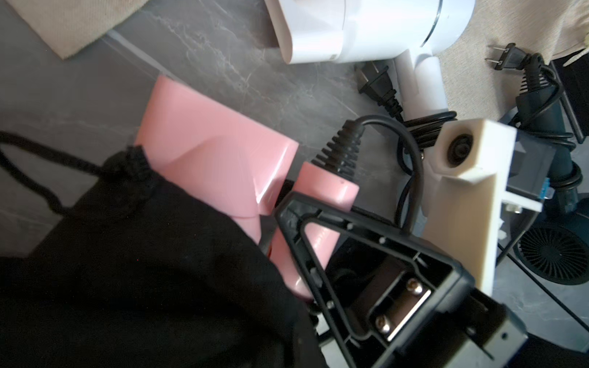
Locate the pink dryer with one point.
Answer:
(212, 157)

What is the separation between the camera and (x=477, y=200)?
0.13m

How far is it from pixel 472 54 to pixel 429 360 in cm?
31.2

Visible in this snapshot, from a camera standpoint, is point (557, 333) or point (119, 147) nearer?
point (119, 147)

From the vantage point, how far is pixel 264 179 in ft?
0.40

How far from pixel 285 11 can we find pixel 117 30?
113mm

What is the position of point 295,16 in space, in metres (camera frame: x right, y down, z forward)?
(0.000, -0.102, 0.156)

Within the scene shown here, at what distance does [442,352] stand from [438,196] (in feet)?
0.28

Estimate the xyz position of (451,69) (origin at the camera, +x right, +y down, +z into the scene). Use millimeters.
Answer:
(173, -119, 270)

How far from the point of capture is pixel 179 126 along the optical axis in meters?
0.11

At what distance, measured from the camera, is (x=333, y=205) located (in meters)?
0.12

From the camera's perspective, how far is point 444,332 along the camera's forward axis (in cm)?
10.7

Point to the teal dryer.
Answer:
[583,240]

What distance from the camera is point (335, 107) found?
21.9 cm

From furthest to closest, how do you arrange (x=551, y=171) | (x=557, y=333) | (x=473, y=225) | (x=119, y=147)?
(x=557, y=333)
(x=551, y=171)
(x=119, y=147)
(x=473, y=225)

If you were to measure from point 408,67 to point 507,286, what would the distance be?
0.28 metres

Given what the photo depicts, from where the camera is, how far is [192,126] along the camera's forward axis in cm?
11.0

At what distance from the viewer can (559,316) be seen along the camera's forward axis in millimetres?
345

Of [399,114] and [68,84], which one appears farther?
[399,114]
